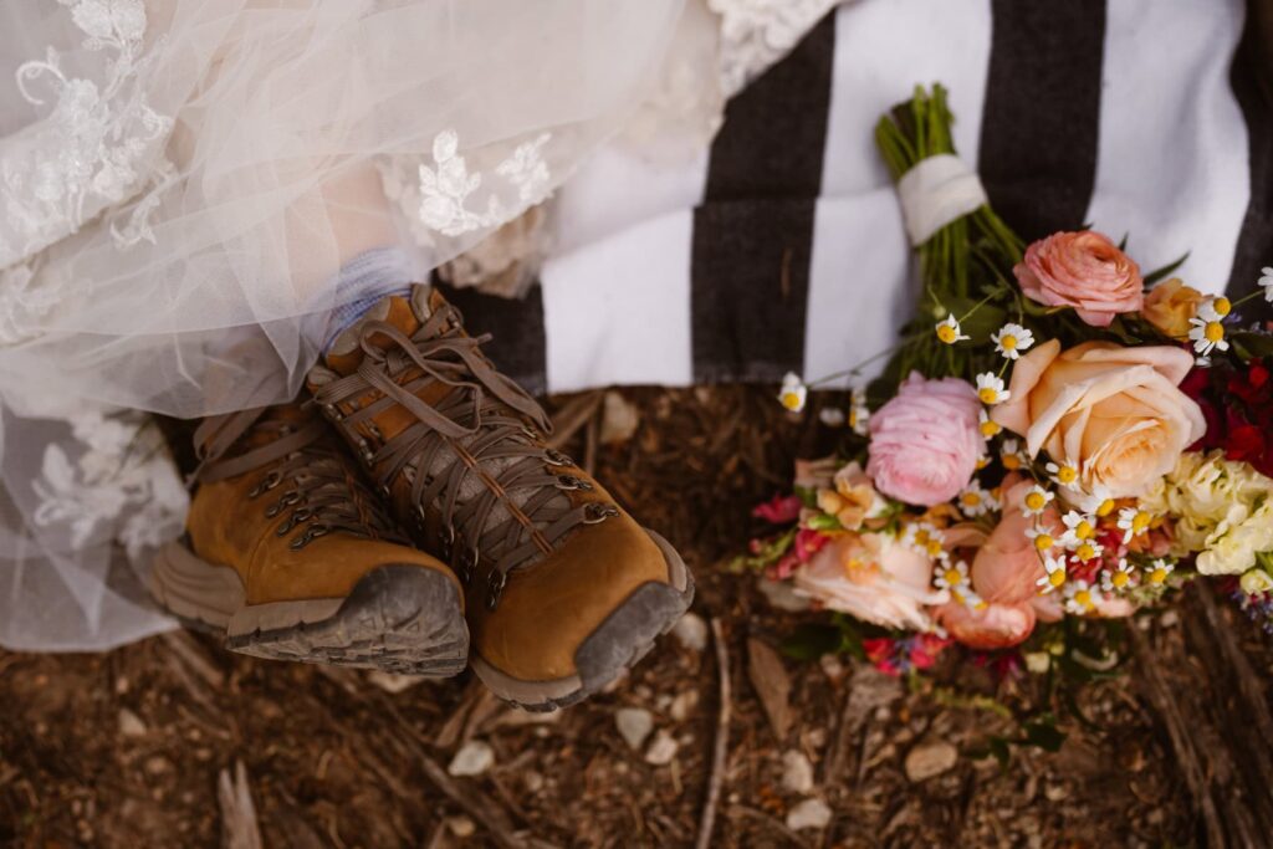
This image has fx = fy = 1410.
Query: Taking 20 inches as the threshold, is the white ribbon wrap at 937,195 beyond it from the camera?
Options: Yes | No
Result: Yes
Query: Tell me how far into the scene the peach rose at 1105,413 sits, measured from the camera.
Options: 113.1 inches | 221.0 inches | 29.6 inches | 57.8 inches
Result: 29.6 inches
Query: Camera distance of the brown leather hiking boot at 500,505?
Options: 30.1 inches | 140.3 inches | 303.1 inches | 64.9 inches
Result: 30.1 inches
